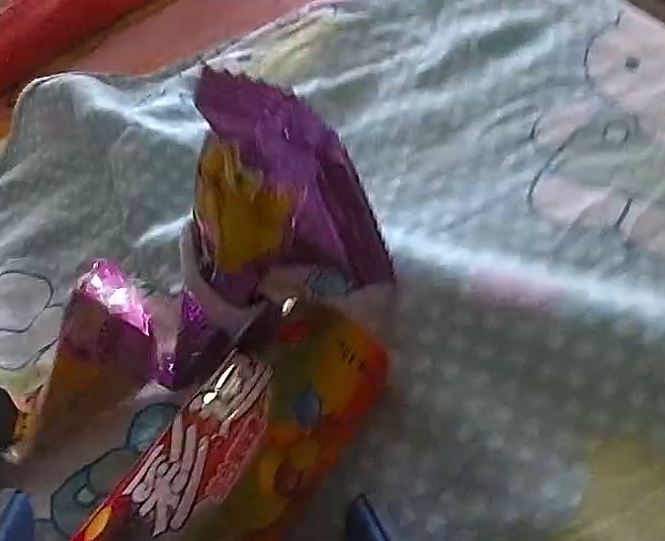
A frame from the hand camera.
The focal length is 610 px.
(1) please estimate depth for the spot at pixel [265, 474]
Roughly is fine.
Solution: 10 cm
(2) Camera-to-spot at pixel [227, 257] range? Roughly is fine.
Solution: 11 cm
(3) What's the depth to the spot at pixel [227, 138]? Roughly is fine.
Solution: 10 cm
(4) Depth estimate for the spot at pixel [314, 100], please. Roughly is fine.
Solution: 21 cm
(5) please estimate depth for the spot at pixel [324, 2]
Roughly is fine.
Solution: 25 cm
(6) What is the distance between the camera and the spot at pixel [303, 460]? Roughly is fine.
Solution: 11 cm
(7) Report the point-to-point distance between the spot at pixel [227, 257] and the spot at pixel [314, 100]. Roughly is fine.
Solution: 12 cm
